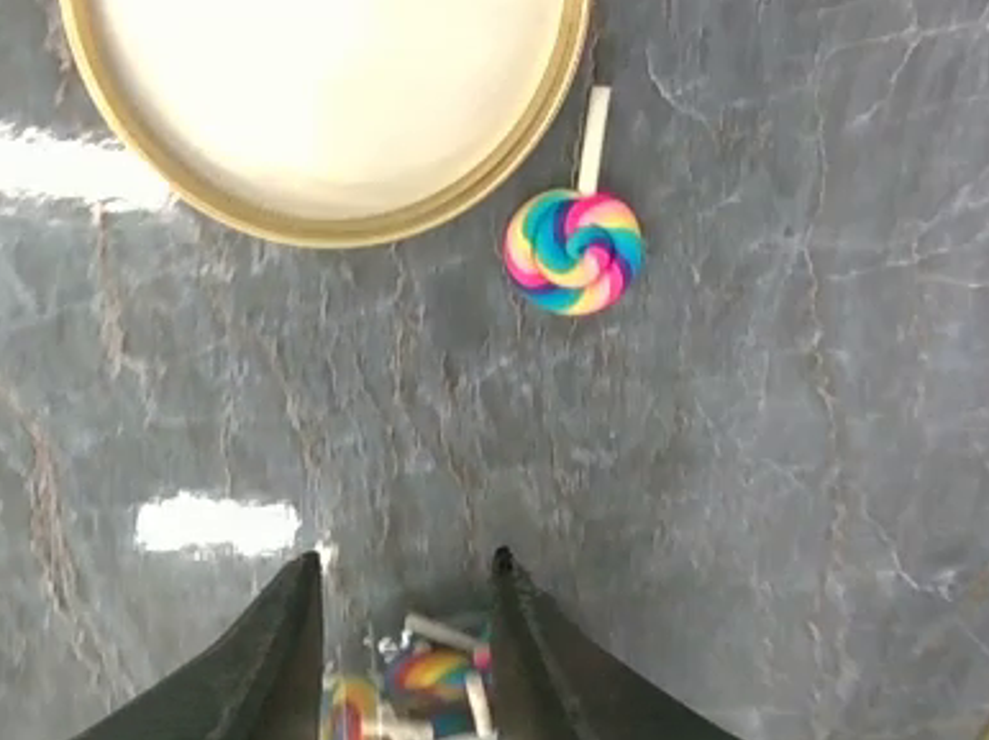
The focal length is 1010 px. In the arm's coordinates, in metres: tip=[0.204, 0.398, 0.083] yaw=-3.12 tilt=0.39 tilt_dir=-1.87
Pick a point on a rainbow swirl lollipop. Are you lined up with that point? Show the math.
Rainbow swirl lollipop: pixel (570, 249)
Where the gripper would land: (366, 388)
Offset right in the image ~ 0.040 m
Offset up in the image ~ 0.030 m
Image right, in the arm's axes = (cos(yaw), sin(yaw)) = (cos(-3.12), sin(-3.12)) = (-1.000, -0.022)
Image up, in the arm's axes = (-sin(yaw), cos(yaw)) = (0.022, -1.000)
Move = offset right * image right + offset up * image up = 0.040 * (-1.000, -0.022) + 0.030 * (0.022, -1.000) = (-0.039, -0.031) m
New position = tip + move = (0.204, 0.398) + (-0.039, -0.031) = (0.165, 0.367) m
Distance to move = sqrt((-0.039)**2 + (-0.031)**2) = 0.050 m
Lined up (within 0.02 m)? 0.050 >= 0.02, so no
